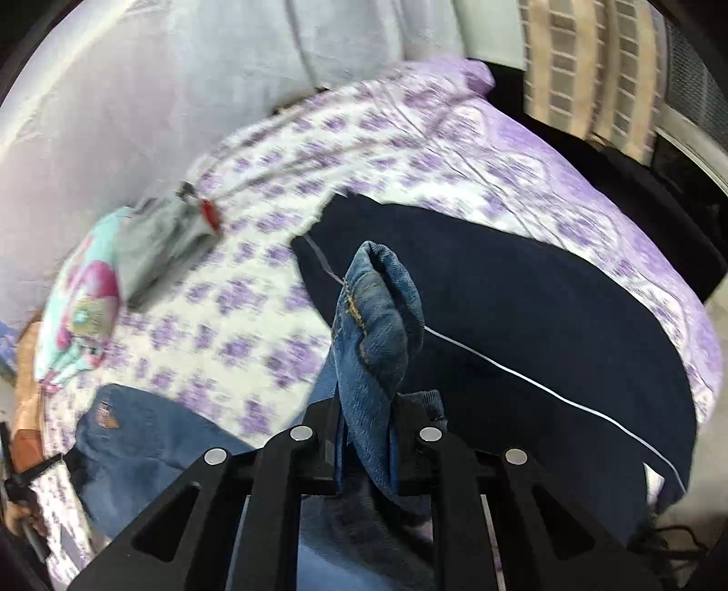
- depth of pixel (489, 417)
In centimetres, please.
- 22.8 cm
- quick q: pixel (574, 222) farther from cam than pixel (437, 106)?
- No
- Guess how far pixel (181, 414) is from the lens. In centimetres, please.
- 27.4 cm
- farther from camera: pixel (149, 446) or pixel (503, 118)?
- Pixel (503, 118)
- Depth reading at pixel (445, 245) (centimetres)?
- 34.0 cm
